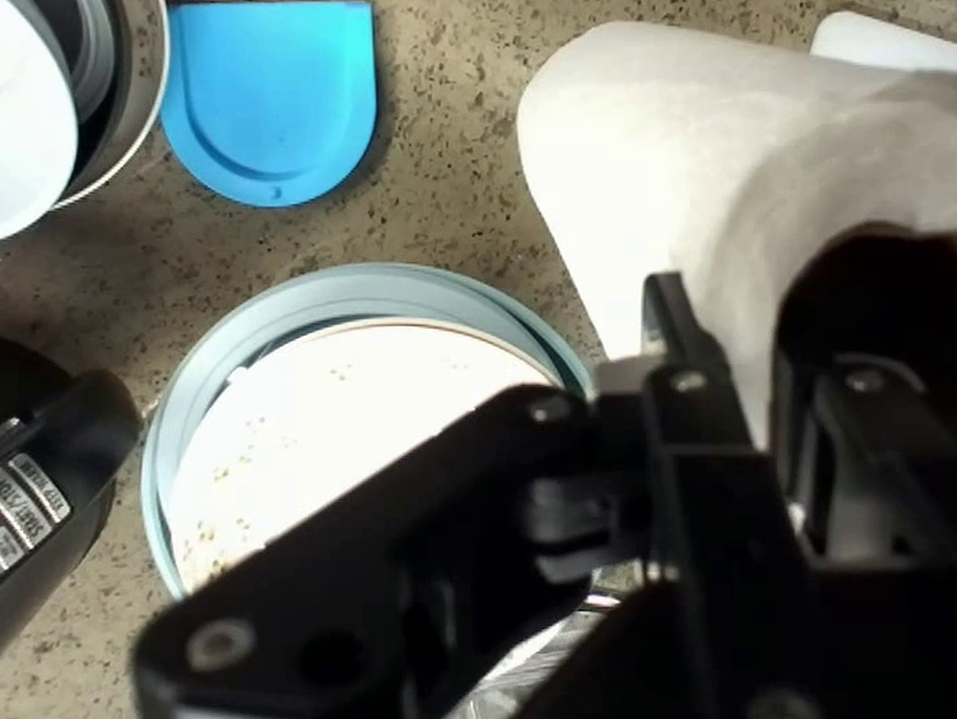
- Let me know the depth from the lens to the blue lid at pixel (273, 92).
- 50.7 cm
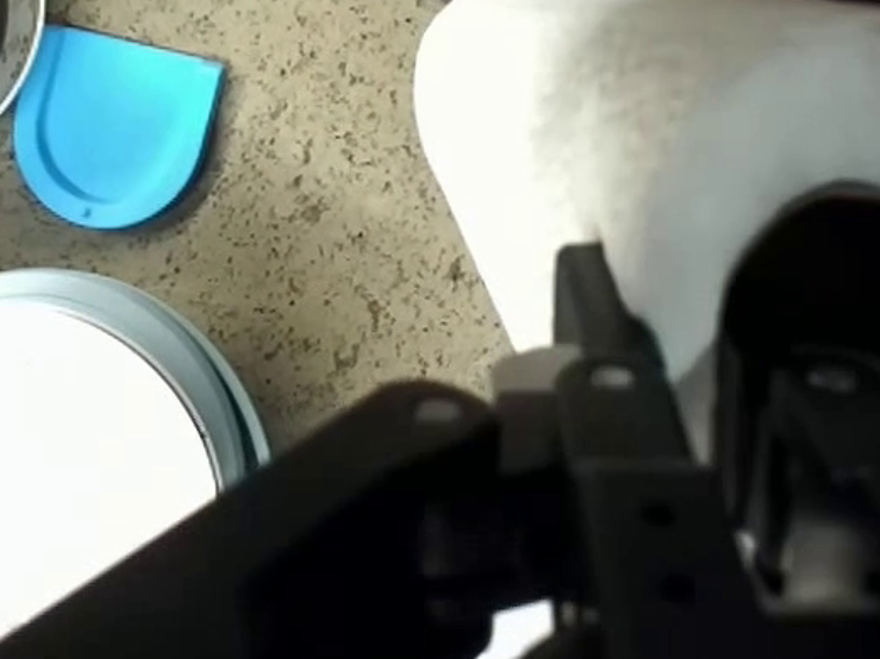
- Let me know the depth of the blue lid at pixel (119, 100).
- 67.2 cm
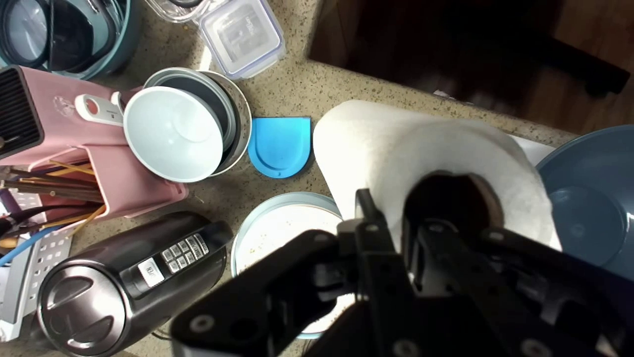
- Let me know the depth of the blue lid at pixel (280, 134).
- 61.4 cm
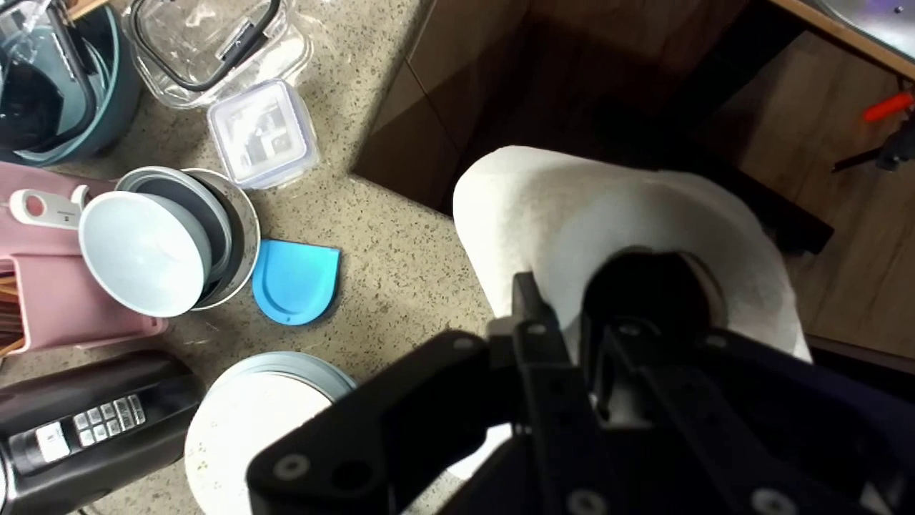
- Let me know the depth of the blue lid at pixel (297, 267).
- 66.3 cm
